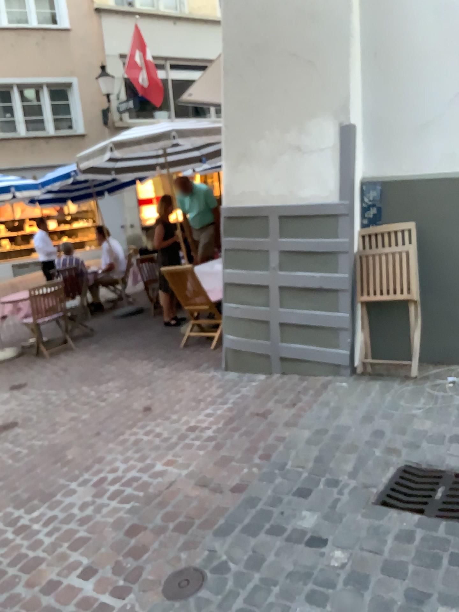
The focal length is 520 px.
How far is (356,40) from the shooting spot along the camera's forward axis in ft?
11.2

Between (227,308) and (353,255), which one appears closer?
(353,255)

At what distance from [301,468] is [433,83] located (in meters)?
2.50

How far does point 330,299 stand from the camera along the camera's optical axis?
12.3ft

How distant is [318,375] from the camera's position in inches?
155

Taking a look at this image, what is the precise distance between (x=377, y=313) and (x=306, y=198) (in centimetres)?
100

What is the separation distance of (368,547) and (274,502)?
20.6 inches

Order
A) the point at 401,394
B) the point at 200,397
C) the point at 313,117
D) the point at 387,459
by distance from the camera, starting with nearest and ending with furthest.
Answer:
the point at 387,459 → the point at 401,394 → the point at 313,117 → the point at 200,397

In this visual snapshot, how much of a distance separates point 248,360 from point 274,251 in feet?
3.19

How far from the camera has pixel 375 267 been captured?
359 cm

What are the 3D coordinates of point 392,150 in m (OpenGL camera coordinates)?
(1.11, 1.01, -3.50)

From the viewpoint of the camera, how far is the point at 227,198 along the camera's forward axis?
4.15 meters

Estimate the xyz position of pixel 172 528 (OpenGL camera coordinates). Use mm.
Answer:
(-261, -1061, -2385)

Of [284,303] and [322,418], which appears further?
[284,303]

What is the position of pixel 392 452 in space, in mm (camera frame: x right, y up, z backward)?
(843, -786, -2654)

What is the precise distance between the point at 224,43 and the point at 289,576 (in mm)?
3564

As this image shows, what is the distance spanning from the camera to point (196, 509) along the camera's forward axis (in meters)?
2.49

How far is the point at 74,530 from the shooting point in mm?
2537

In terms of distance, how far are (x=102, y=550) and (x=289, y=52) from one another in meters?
3.29

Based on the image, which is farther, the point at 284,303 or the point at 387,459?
the point at 284,303

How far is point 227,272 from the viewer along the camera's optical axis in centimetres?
426

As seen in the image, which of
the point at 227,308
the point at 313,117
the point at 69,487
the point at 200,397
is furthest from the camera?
the point at 227,308

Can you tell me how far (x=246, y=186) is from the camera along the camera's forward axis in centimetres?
400
